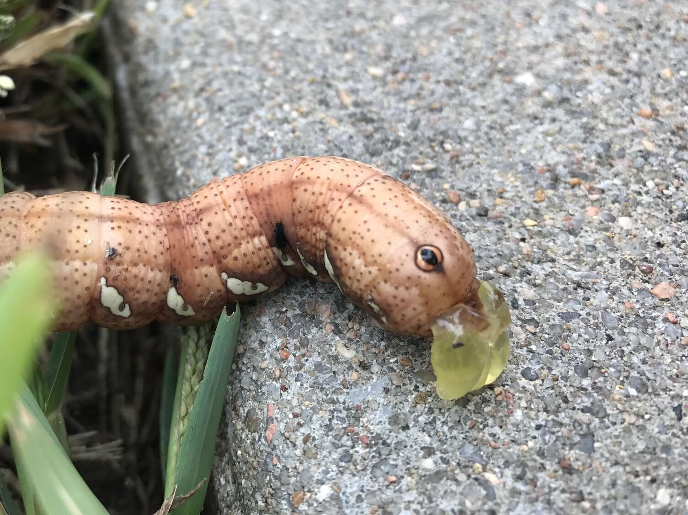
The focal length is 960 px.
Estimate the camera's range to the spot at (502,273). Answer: 12.5 cm
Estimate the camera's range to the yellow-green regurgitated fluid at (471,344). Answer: 11.1 cm
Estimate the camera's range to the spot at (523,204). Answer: 13.1 cm
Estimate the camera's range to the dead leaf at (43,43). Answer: 14.9 cm
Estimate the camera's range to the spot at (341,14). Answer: 15.7 cm
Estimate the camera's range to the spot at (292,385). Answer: 12.0 cm
